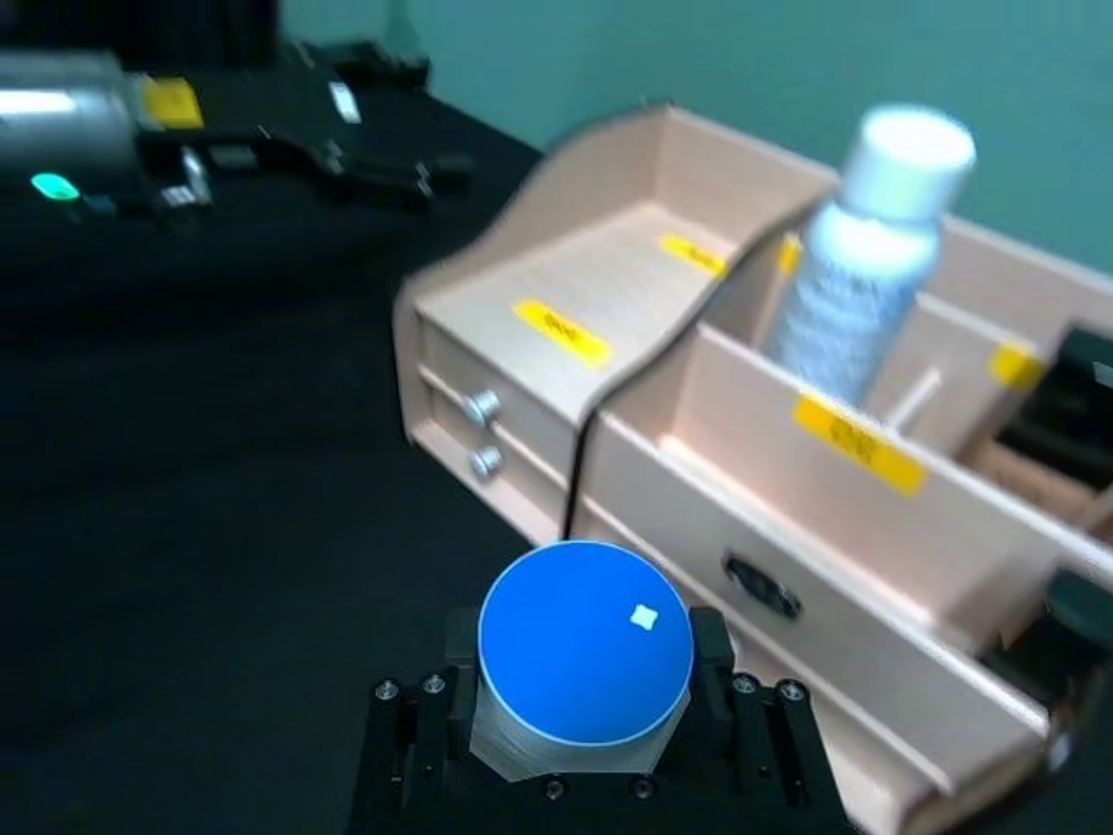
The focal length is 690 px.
1. Would you say the blue lid near [585, 630] is wider than 11 cm?
No.
